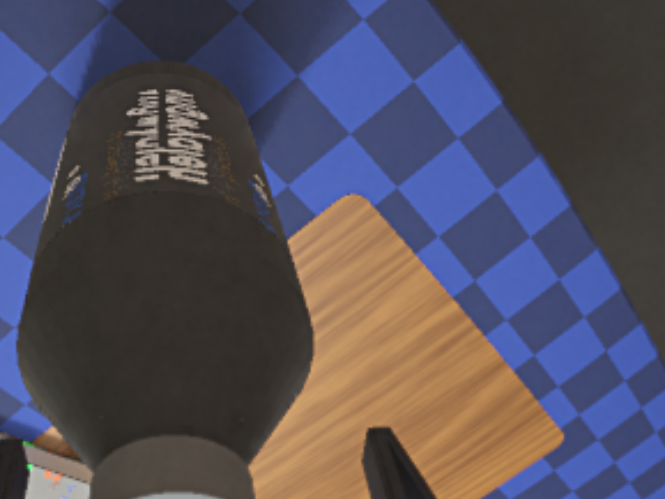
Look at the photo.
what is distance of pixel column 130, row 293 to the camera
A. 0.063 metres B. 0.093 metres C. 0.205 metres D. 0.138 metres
D. 0.138 metres

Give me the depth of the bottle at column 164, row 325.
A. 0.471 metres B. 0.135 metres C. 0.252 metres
B. 0.135 metres

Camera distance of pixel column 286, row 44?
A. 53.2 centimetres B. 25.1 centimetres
B. 25.1 centimetres

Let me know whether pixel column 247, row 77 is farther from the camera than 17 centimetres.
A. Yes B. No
A. Yes

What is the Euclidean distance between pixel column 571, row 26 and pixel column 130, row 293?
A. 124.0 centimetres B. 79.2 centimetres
A. 124.0 centimetres

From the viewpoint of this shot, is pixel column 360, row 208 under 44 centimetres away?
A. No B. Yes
B. Yes

